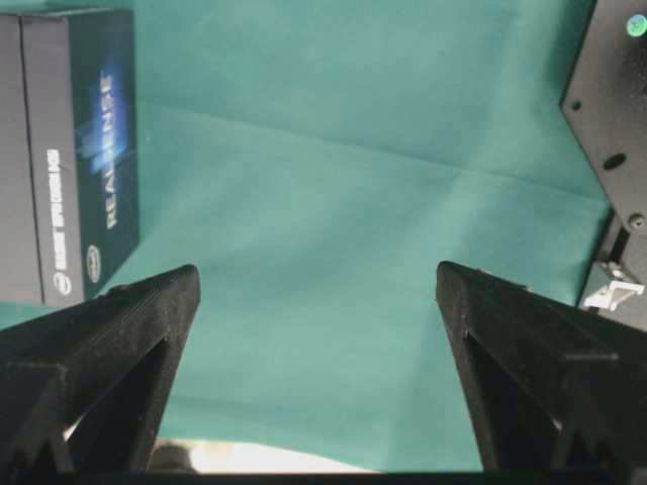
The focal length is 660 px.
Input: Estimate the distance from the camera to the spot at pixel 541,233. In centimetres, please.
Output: Its depth is about 40.0 centimeters.
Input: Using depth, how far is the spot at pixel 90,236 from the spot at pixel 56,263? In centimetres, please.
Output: About 2.1 centimeters.
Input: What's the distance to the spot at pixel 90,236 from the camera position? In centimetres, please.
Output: Estimated at 33.5 centimeters.
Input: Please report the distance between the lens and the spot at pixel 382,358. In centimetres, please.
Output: Looks like 44.0 centimeters.
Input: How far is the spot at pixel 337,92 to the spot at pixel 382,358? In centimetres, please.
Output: About 17.7 centimeters apart.
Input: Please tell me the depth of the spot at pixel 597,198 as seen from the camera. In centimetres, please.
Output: 38.9 centimeters from the camera.
